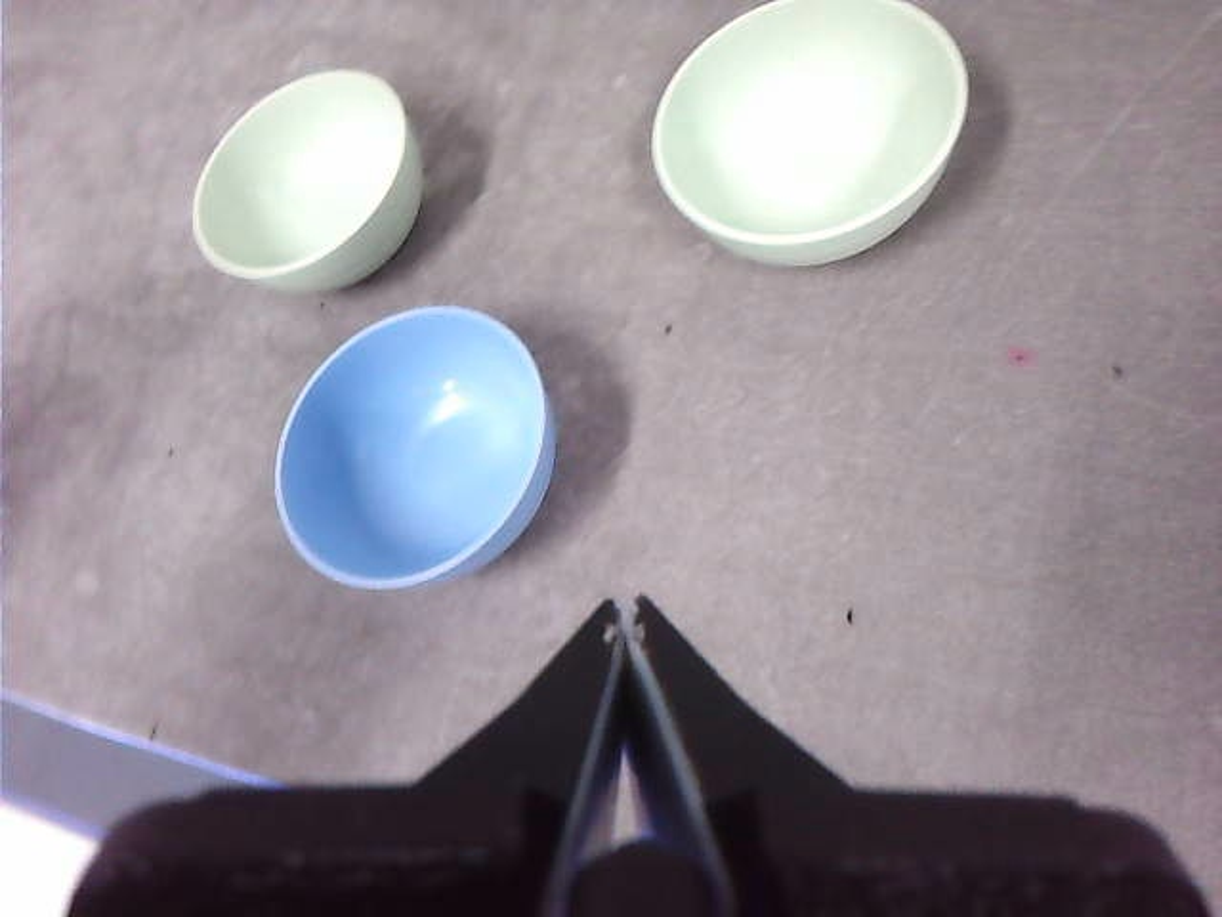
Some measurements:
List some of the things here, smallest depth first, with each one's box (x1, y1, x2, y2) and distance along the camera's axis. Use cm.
light green bowl: [653, 0, 968, 266]; 44.0 cm
blue bowl: [275, 306, 556, 588]; 44.8 cm
light green bowl: [193, 71, 424, 292]; 52.3 cm

